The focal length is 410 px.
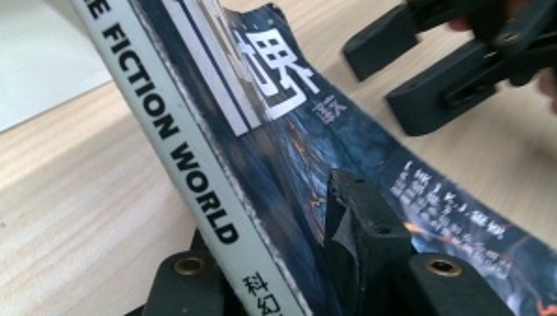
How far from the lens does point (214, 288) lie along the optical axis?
6.6 cm

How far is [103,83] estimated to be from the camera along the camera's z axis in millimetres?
206

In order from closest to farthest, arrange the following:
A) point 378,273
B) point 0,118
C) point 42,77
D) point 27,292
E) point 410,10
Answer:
1. point 378,273
2. point 27,292
3. point 0,118
4. point 42,77
5. point 410,10

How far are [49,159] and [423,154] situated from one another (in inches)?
7.65

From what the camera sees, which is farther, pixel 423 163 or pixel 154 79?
pixel 423 163

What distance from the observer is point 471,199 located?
22.0 centimetres

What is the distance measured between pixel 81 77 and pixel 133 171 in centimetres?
6.4

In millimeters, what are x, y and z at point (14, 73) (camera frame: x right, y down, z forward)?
(-129, -41, 194)

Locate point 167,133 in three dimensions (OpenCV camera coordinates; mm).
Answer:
(-16, -3, 57)

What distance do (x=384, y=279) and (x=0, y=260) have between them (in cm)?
13.6

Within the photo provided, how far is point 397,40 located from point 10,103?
0.651 feet

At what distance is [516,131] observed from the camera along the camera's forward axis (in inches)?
10.95

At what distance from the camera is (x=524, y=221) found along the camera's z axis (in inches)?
8.90

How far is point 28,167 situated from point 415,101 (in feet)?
0.535

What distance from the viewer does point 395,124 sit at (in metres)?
0.248

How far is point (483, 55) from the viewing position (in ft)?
0.543

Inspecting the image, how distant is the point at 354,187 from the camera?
98 mm

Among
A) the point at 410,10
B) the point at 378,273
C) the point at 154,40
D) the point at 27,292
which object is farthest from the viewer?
the point at 410,10

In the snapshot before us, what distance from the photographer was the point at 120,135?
0.188 meters

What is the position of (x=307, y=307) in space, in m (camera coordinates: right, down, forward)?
(0.004, 0.023, 0.062)

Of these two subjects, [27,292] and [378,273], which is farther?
[27,292]

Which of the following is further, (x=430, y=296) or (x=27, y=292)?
(x=27, y=292)
